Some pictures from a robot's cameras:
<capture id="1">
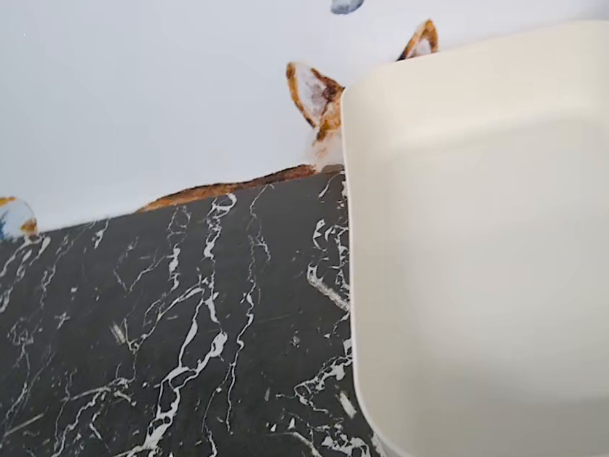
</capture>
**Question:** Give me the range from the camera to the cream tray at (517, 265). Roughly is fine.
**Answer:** It's 13 in away.

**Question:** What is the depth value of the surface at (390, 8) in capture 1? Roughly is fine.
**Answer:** Approximately 17 in.

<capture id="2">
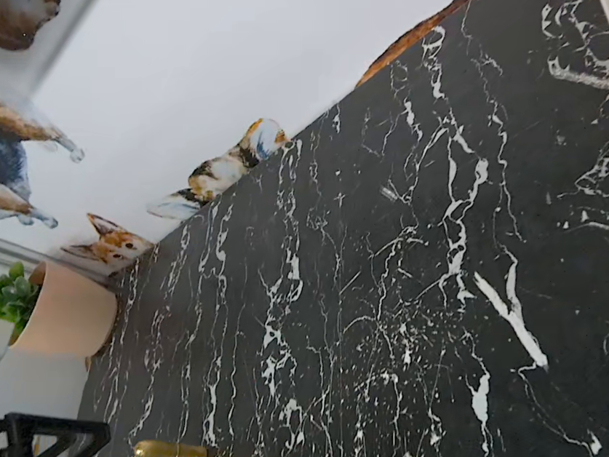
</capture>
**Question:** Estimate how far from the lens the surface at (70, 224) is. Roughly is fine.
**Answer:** 33 in from the camera.

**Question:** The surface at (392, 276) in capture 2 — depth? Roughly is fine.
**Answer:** 16 in.

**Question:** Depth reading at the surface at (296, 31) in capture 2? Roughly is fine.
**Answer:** Around 21 in.

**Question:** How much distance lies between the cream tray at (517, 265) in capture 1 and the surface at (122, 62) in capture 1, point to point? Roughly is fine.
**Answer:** About 15 in, straight-line.

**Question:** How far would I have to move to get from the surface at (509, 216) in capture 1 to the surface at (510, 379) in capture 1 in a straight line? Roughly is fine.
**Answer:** Roughly 5 in.

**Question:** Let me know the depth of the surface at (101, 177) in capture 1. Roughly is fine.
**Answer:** I'd say 21 in.

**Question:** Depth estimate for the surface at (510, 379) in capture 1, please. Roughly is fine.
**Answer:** About 11 in.

